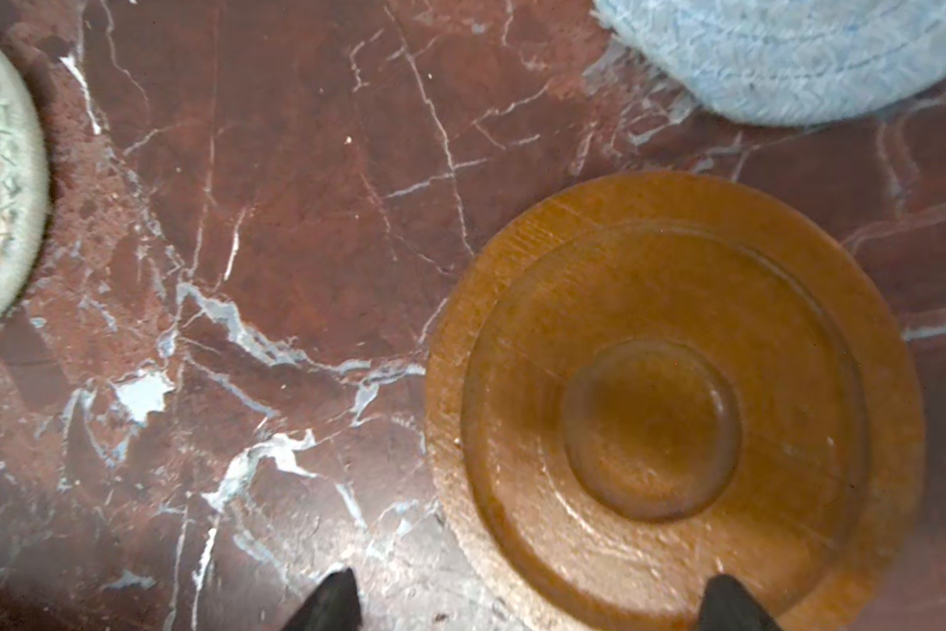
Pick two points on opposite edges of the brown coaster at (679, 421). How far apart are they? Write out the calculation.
Actual size ~ 10.8 cm
Edges: (437, 483), (910, 360)
Apparent size = sqrt((910 - 437)**2 + (483 - 360)**2) = 489 px
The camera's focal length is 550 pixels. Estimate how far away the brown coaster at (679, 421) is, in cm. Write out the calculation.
Distance from the camera = focal length * actual size / apparent size = 550 * 10.8 / 489 = 12.1 cm
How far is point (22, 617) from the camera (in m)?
0.18
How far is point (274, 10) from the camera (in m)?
0.15
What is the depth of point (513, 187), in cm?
14.1
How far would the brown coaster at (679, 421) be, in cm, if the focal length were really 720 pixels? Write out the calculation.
Distance from the camera = focal length * actual size / apparent size = 720 * 10.8 / 489 = 15.9 cm
